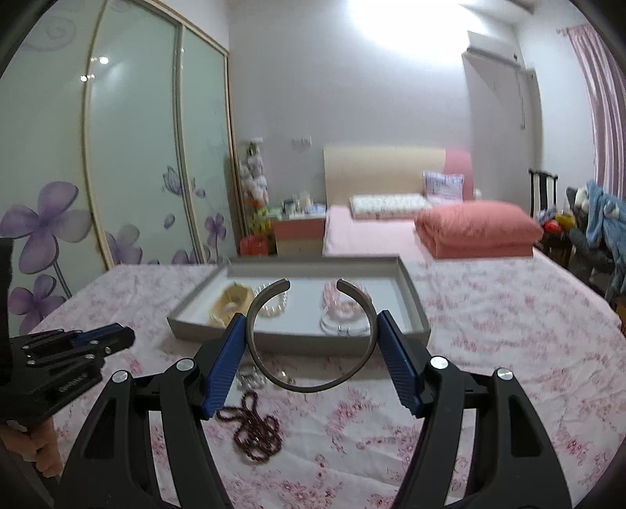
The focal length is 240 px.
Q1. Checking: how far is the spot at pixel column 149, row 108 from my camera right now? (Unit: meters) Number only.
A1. 1.00

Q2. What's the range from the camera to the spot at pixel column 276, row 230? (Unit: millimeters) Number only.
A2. 2078

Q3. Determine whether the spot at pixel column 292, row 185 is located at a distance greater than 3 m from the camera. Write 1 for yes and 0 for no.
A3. 0

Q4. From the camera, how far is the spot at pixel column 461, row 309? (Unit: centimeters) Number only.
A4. 30

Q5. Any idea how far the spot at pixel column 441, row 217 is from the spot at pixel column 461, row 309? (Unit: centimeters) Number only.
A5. 96

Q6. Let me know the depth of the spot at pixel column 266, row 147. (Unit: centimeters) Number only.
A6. 214

